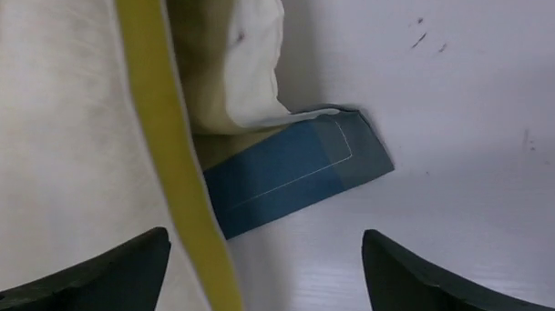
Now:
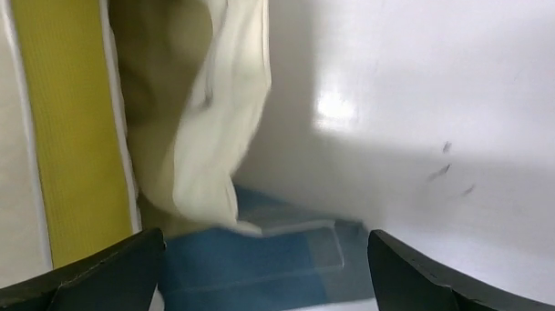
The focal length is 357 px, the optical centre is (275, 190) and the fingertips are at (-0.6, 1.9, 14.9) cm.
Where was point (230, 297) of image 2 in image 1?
[270, 203]
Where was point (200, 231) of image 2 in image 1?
[242, 150]
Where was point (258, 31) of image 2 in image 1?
out of view
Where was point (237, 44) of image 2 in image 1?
out of view
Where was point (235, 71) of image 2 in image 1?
[257, 11]
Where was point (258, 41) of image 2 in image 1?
out of view
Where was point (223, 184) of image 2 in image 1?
[269, 80]
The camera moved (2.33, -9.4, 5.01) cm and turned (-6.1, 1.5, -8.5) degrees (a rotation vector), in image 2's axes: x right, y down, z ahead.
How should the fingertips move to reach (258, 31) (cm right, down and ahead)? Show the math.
Same point in image 1: out of view, so can't triangulate
Estimated depth: about 15.2 cm
Right of the camera = (x - centre x) * depth / focal length = (258 - 275) * 15.2 / 357 = -0.7 cm
Down from the camera = (y - centre y) * depth / focal length = (31 - 190) * 15.2 / 357 = -6.8 cm
From the fingertips = (right, down, depth) - fingertips = (-0.7, -6.8, 15.2) - (-0.6, 1.9, 14.9) = (-0.1, -8.7, 0.3) cm
Between the fingers? no
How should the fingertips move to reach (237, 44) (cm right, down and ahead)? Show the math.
Same point in image 1: out of view, so can't triangulate
Estimated depth: about 15.6 cm
Right of the camera = (x - centre x) * depth / focal length = (237 - 275) * 15.6 / 357 = -1.7 cm
Down from the camera = (y - centre y) * depth / focal length = (44 - 190) * 15.6 / 357 = -6.4 cm
From the fingertips = (right, down, depth) - fingertips = (-1.7, -6.4, 15.6) - (-0.6, 1.9, 14.9) = (-1.1, -8.3, 0.7) cm
Between the fingers? no
